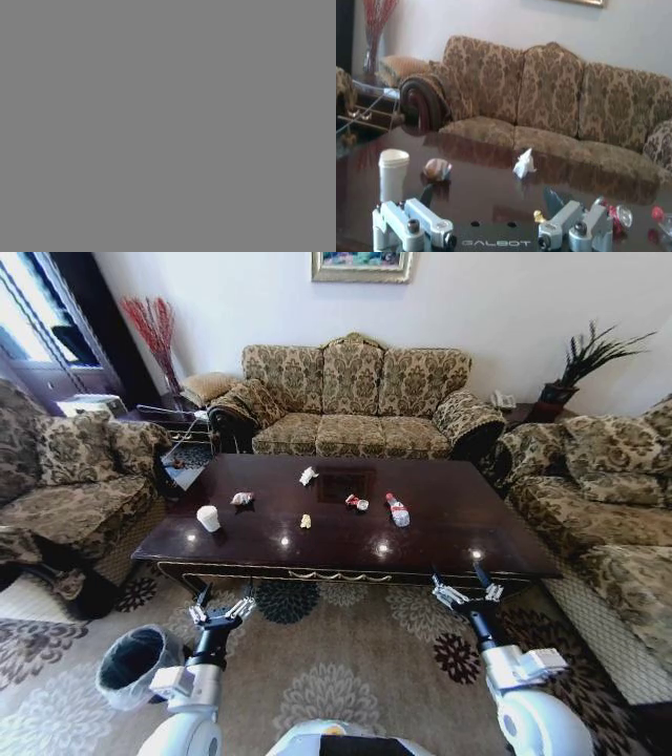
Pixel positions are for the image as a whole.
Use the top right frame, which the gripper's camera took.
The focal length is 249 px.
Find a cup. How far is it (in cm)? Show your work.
Position in the image: (394, 171)
Edge pixels: (379, 175), (405, 175)
Span in pixels = 405 − 379 = 26 px
True span ≈ 6.6 cm
Depth = focal length × true span ÷ span in pixels = 249 × 6.6 ÷ 26 = 63.2 cm
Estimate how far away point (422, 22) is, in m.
2.620
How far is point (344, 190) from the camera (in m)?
0.663
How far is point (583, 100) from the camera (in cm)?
213.4
